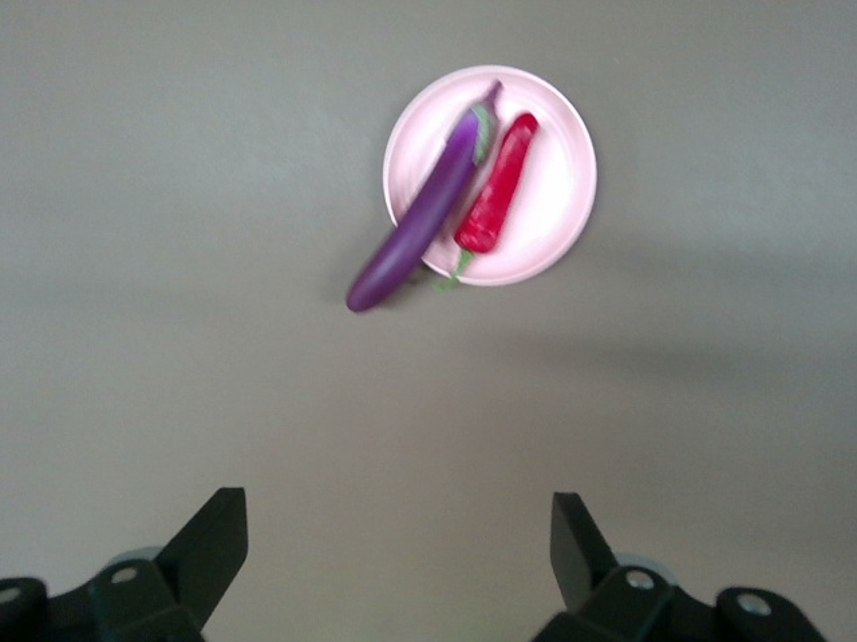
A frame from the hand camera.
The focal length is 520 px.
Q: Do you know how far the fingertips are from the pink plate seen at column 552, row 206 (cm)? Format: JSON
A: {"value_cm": 40.9}
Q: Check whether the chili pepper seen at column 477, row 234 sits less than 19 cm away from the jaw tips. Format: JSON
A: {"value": false}
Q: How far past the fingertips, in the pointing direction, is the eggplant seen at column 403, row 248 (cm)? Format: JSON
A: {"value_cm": 32.2}
